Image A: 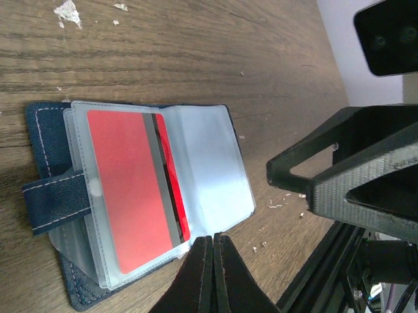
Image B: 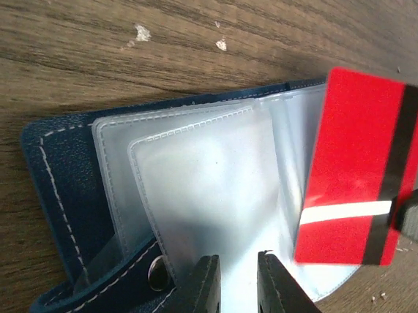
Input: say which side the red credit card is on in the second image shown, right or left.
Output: right
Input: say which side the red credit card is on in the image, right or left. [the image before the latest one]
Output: left
